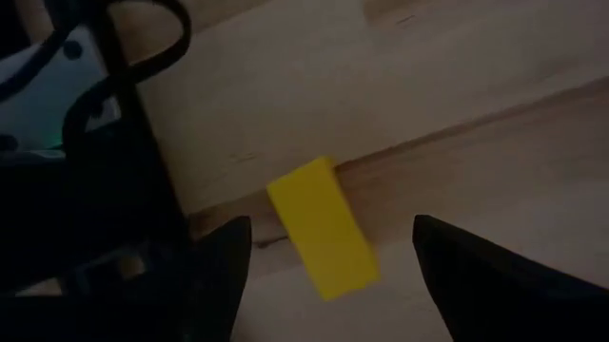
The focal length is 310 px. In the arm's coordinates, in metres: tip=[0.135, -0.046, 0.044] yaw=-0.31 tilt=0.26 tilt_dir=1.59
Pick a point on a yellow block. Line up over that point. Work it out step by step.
Yellow block: pixel (326, 237)
Going straight down, the gripper lands at: (334, 210)
Error right in the image ≈ -0.003 m
Error up in the image ≈ -0.013 m
Image right, in the arm's axes = (cos(yaw), sin(yaw)) = (cos(-0.31), sin(-0.31)) = (0.952, -0.305)
Image up, in the arm's axes = (-sin(yaw), cos(yaw)) = (0.305, 0.952)
Move = error right × image right + error up × image up = -0.003 × (0.952, -0.305) + (-0.013) × (0.305, 0.952) = (-0.007, -0.011) m
Goal = tip + move = (0.135, -0.046) + (-0.007, -0.011) = (0.128, -0.057) m
Length of the move = √((-0.007)² + (-0.011)²) = 0.013 m
Lined up to begin with (within 0.02 m)? 0.013 < 0.02, so yes
